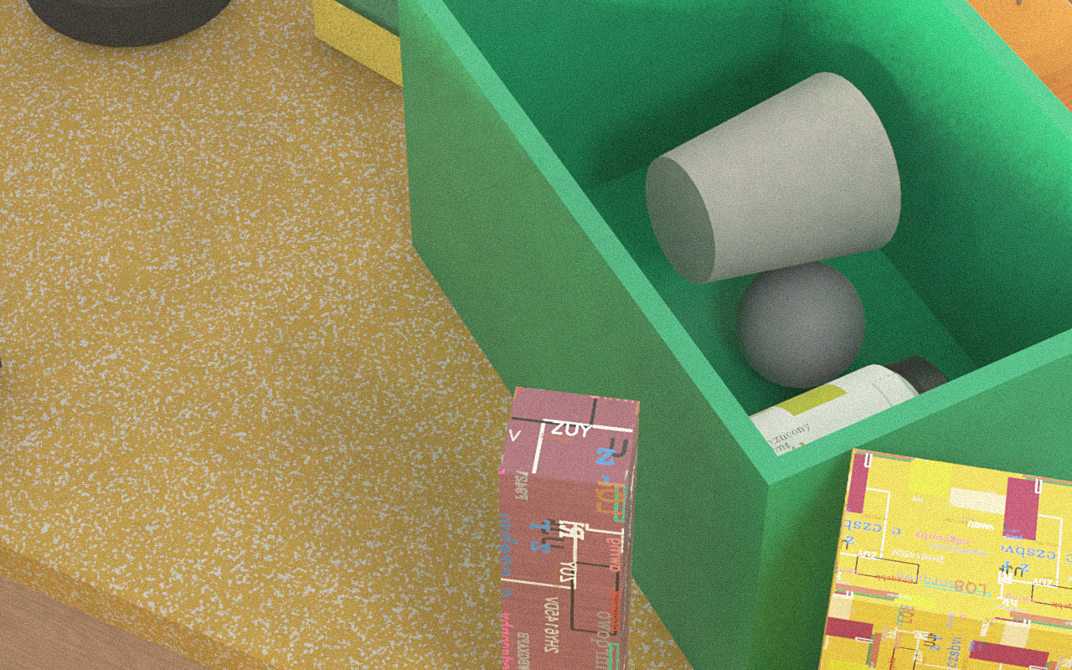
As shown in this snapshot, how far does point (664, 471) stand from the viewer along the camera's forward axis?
3.158 ft

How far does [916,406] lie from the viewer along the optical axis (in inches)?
35.06

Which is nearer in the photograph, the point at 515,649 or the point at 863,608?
the point at 863,608

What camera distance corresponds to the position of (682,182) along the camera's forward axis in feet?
3.428

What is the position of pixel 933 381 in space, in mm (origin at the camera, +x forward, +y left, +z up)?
(1033, -164, -19)

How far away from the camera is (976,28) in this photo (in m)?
1.016

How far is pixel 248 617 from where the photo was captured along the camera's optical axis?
1036mm

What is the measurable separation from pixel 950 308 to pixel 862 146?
0.357 feet

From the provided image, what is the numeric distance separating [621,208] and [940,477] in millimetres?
354

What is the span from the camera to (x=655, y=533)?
1.000 metres

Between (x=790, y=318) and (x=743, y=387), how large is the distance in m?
0.053

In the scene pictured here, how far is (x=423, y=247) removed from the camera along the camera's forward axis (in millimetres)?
1154

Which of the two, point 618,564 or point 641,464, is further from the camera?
point 641,464

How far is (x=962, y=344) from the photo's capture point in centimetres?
112.3

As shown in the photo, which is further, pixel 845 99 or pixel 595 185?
pixel 595 185

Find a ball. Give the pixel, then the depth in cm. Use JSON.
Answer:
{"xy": [800, 324], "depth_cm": 106.9}

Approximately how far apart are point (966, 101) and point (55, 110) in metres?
0.456

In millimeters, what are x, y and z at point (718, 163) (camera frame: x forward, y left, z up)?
(1041, -76, 71)
